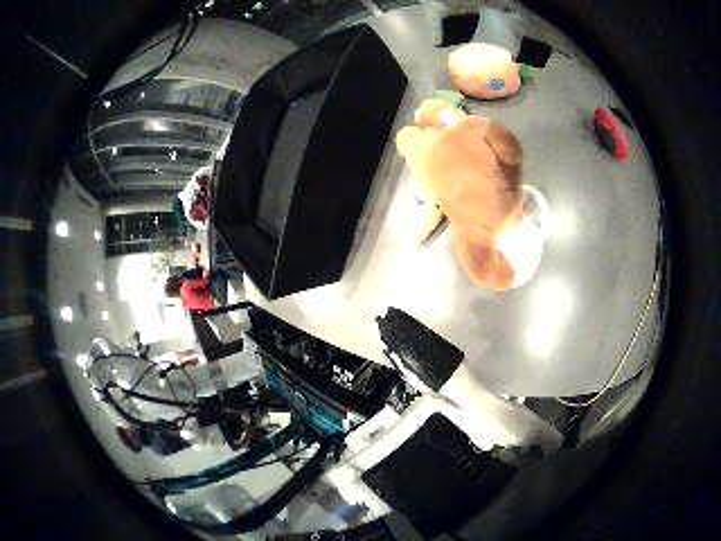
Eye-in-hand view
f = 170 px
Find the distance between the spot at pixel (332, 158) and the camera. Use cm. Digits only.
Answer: 16.7
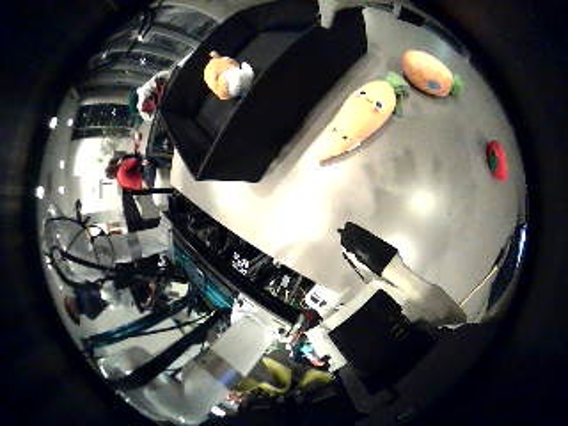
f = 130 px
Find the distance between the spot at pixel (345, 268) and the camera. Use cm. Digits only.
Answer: 21.6
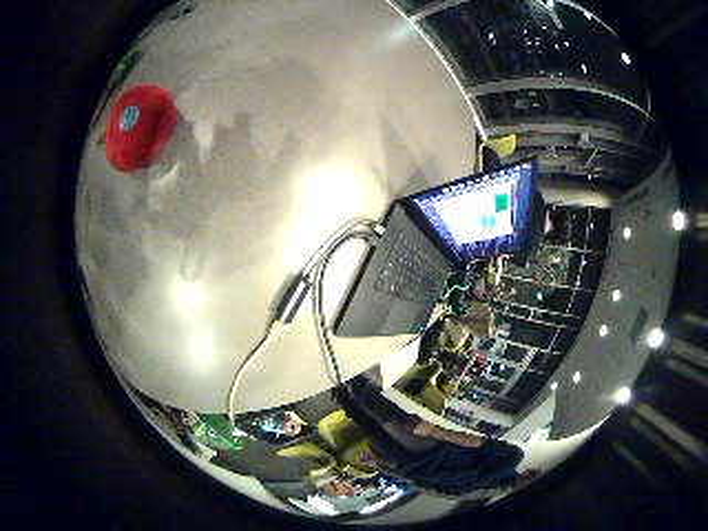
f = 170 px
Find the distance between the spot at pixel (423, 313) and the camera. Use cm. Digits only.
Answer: 42.0
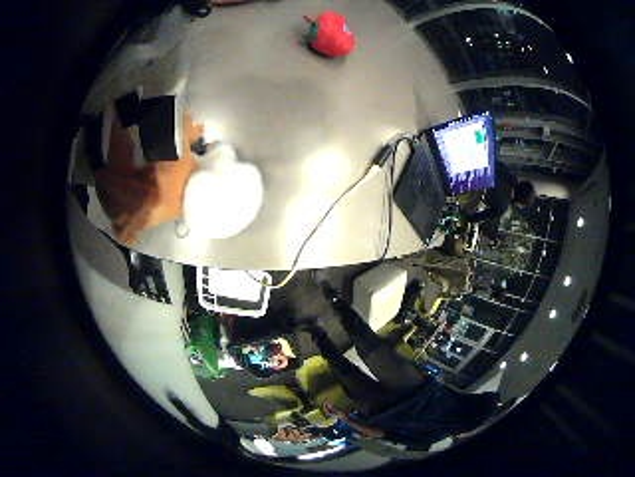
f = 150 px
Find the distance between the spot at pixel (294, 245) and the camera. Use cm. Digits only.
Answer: 22.8
